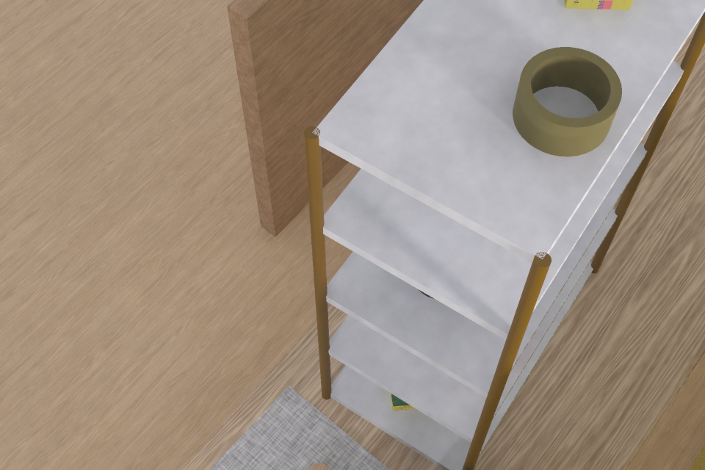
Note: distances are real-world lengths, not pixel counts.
Going straight from the spot at <383, 36> to the spot at <350, 167> covers 0.5 m.
The image puts the spot at <383, 36> at a depth of 2.6 m.
Between the spot at <125, 196> and the spot at <288, 407>, the nearer to the camera turns out to be the spot at <288, 407>.
